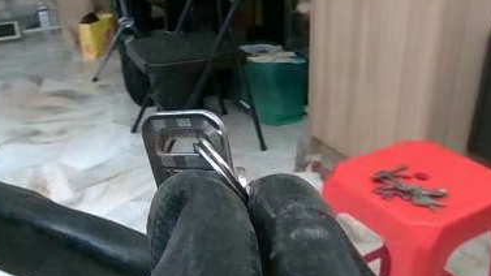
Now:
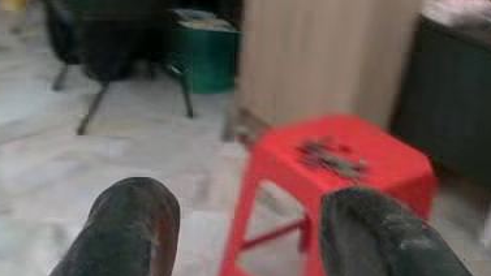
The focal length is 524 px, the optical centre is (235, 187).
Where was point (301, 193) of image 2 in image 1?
[376, 223]
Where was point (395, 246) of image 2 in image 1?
on the gripper
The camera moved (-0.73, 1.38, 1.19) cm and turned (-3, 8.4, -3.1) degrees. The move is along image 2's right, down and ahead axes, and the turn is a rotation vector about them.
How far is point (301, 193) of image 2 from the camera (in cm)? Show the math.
In image 1: (376, 223)
Lens distortion: small
Corrected for the turn = (376, 223) rotated by (3, -8.4, 3.1) degrees = (295, 200)
Shift in y = 200 - 193 = 7 px, too small to triangulate
Depth by eye ~ 91.7 cm
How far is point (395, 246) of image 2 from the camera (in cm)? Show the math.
In image 1: it moves with the camera, so can't triangulate
Depth by eye ~ 7.2 cm
